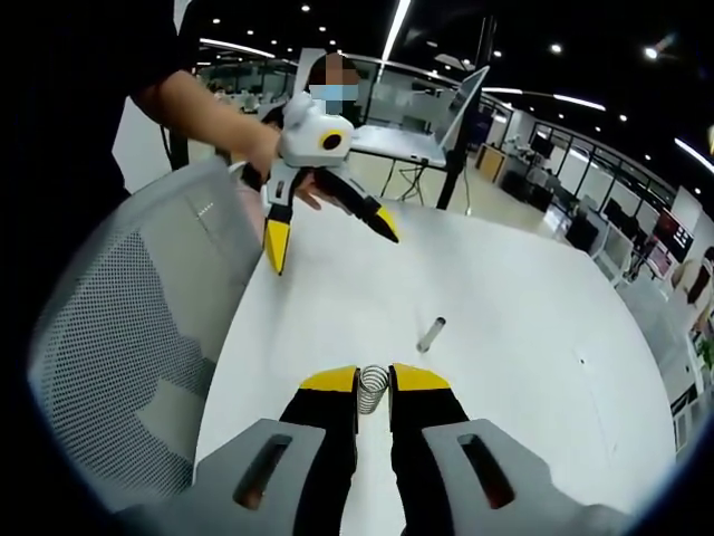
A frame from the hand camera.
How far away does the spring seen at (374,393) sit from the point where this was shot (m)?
About 0.110 meters

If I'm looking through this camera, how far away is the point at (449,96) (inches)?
About 168.5 inches

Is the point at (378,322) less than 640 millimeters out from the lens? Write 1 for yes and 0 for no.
1

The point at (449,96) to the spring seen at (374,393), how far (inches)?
About 238.4 inches

